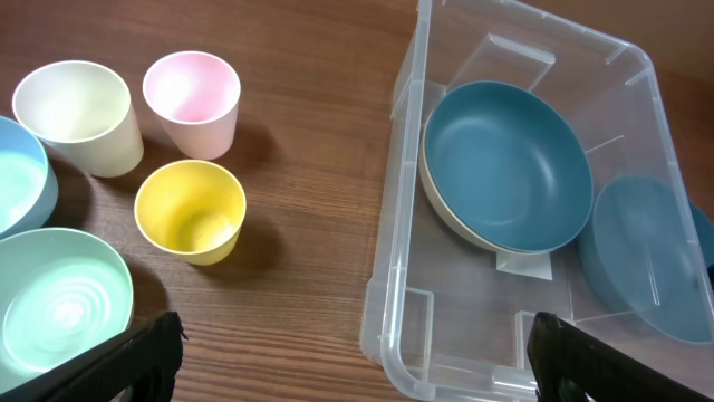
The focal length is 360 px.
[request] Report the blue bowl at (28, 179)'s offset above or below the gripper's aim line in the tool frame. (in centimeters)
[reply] The up/down offset of the blue bowl at (28, 179) from the tool axis, in gripper coordinates, is 4.9 cm down.
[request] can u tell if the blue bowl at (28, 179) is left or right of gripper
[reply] With respect to the fingers, the blue bowl at (28, 179) is located on the left.
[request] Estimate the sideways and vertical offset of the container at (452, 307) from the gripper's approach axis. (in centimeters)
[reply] The alignment correction needed for the container at (452, 307) in the gripper frame is 9.8 cm right and 19.2 cm down.
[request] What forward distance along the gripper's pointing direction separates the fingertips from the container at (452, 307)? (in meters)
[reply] The along-axis distance from the fingertips to the container at (452, 307) works out to 0.219 m.
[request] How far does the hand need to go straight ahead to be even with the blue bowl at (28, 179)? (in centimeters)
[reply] For the fingertips to be even with the blue bowl at (28, 179), the arm must advance 22.2 cm.
